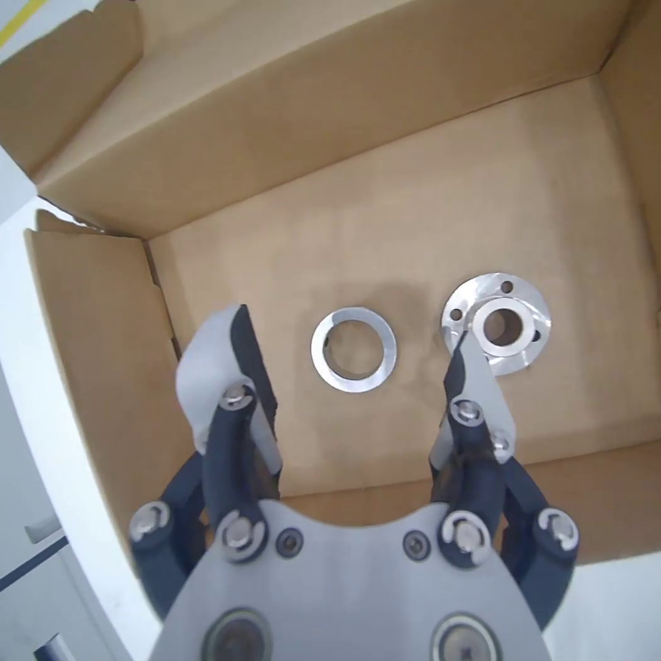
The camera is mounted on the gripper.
What's the grasp width for the silver washer at (341, 315)? Reply in plain English.
=> Width-wise, the silver washer at (341, 315) comes in at 49 mm.
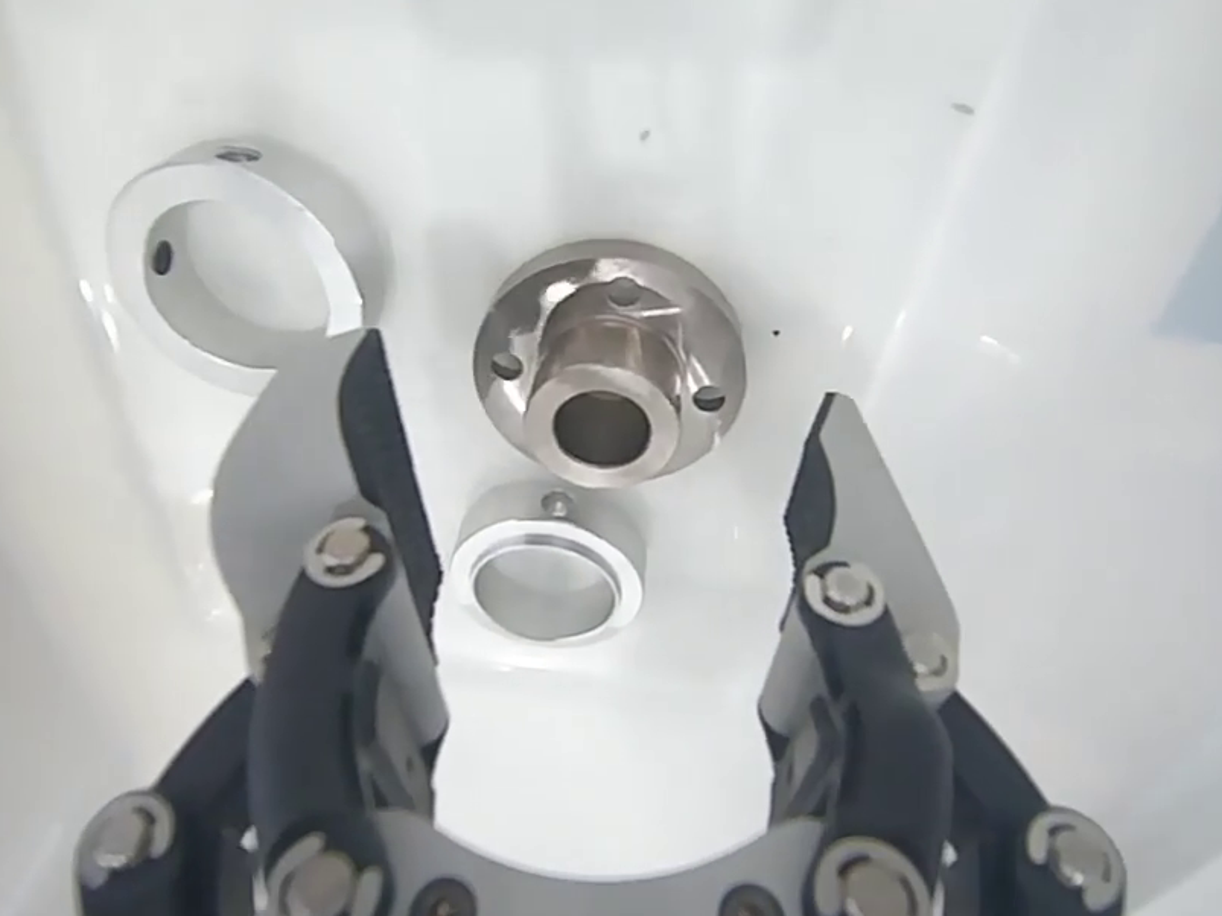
What's the grasp width for the metal flanged bushing at (609, 362)? Reply in plain English.
=> Width-wise, the metal flanged bushing at (609, 362) comes in at 52 mm.
